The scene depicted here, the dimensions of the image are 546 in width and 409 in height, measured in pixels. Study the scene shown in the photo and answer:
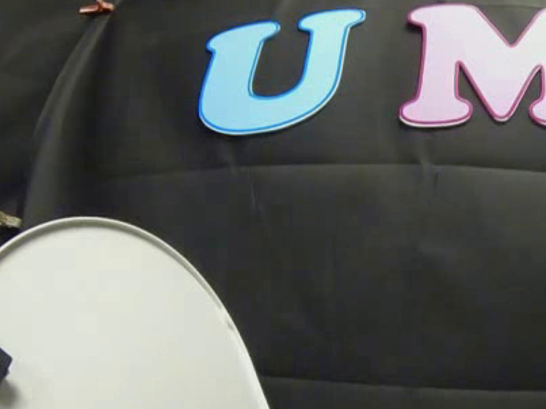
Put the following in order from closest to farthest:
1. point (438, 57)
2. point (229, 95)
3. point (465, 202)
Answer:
point (465, 202) → point (438, 57) → point (229, 95)

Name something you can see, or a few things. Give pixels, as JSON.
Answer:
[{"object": "toilet lid", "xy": [121, 397]}]

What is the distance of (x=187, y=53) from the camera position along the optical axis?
0.96m

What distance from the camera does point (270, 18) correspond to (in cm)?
90.3

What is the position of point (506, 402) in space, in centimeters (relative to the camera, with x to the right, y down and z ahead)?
(33.1, 33.5, 52.3)

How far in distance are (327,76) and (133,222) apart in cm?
47.4

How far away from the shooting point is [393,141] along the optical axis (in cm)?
70.8

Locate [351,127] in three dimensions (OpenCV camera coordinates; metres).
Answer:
(0.122, -0.148, 0.745)

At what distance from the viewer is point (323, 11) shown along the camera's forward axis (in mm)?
856

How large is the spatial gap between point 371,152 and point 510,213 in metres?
0.25

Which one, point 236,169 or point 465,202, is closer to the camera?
point 465,202

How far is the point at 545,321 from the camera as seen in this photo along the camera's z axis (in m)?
0.53

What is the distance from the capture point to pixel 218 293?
0.76 meters

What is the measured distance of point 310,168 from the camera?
29.65 inches

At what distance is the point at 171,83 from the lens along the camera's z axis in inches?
37.29

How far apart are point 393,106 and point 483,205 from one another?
25.0cm

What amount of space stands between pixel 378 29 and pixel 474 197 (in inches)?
16.95

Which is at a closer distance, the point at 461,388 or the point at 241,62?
the point at 461,388
